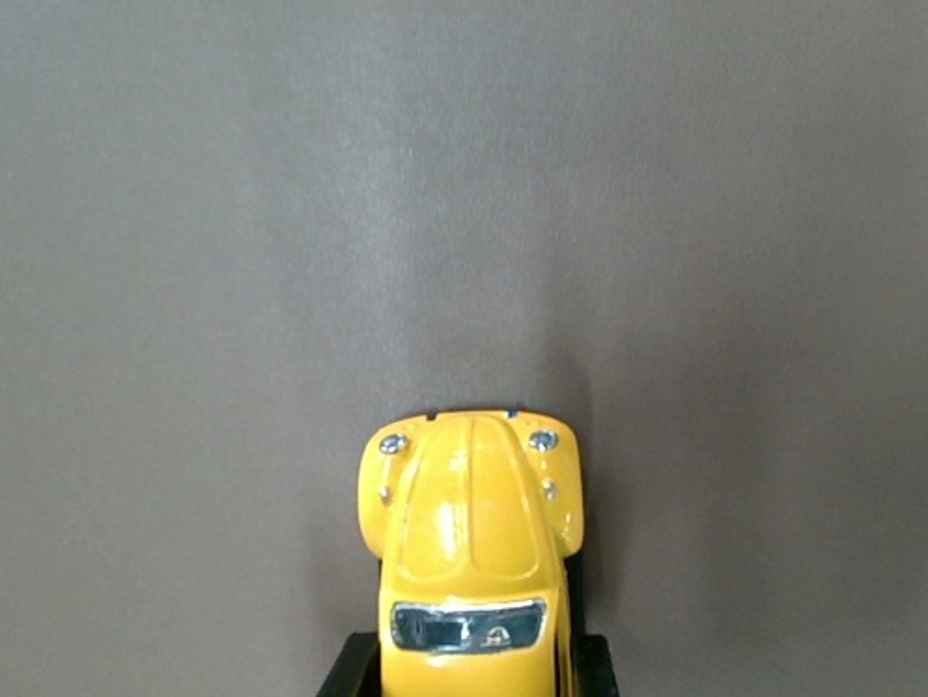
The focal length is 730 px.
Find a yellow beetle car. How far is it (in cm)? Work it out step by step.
Pixel: (467, 494)
Endpoints: (379, 625), (570, 625)
Span in the image = 570 - 379 = 191 px
True span ≈ 3.6 cm
Depth = focal length × true span / span in the image = 730 × 3.6 / 191 = 13.8 cm
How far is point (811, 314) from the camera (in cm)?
15.4
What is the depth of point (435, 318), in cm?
15.9
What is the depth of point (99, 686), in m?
0.176
